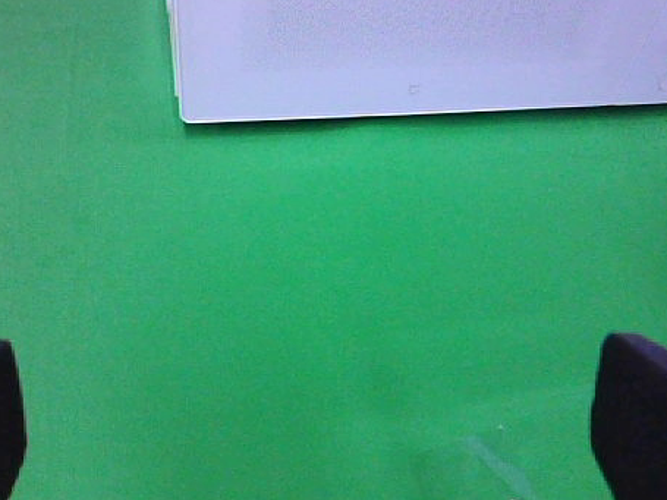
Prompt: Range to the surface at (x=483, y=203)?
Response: 50.6 centimetres

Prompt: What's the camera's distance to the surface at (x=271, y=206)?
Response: 48.7 centimetres

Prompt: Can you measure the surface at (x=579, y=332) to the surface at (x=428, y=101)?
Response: 20.0 centimetres

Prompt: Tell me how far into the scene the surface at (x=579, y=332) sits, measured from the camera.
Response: 44.7 centimetres

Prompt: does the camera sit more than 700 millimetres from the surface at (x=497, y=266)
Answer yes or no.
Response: No

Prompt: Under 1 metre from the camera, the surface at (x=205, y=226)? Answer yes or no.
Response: Yes

